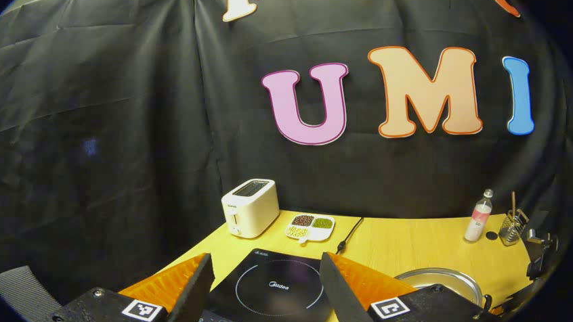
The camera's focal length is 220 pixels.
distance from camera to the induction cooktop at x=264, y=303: 14 inches.
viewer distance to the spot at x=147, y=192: 26 inches.
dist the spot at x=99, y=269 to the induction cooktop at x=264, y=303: 26 inches.
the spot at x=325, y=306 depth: 13 inches.
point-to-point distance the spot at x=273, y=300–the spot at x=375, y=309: 15 inches.
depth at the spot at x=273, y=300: 14 inches.
